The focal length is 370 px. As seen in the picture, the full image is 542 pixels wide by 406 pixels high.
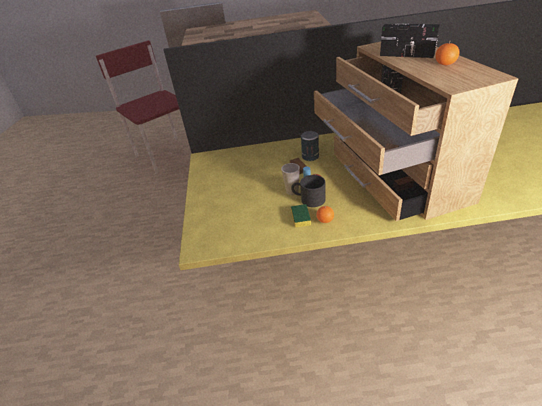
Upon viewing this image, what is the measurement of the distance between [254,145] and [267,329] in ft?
2.854

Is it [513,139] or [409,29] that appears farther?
[513,139]

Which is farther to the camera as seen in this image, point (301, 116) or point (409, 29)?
point (301, 116)

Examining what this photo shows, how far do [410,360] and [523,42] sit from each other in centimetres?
150.5

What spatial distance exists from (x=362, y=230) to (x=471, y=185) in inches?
15.09

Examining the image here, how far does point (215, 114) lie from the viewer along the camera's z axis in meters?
1.728

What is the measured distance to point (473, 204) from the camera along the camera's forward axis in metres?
1.274

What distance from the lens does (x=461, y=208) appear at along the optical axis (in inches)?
49.83

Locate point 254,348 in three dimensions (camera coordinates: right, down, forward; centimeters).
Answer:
(-7.5, 66.3, 169.0)

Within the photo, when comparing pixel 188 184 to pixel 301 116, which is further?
pixel 301 116

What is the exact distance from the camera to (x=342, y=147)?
1485 millimetres

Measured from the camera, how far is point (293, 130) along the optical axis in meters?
1.826

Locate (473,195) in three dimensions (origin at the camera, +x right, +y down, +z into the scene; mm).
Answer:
(678, -24, 1248)

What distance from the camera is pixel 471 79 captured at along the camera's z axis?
1.038 metres

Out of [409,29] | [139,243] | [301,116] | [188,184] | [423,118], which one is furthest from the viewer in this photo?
[139,243]

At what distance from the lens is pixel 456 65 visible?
112.4cm

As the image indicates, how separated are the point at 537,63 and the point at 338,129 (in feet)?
3.957

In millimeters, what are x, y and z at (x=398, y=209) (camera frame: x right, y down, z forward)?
(410, 21, 1199)

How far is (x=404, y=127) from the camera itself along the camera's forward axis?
105.2 cm

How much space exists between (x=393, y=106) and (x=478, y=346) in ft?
3.817

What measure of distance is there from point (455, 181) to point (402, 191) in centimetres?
20.5

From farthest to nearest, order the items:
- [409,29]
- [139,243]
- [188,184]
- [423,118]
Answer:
1. [139,243]
2. [188,184]
3. [409,29]
4. [423,118]

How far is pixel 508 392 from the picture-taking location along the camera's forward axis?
1.439 meters
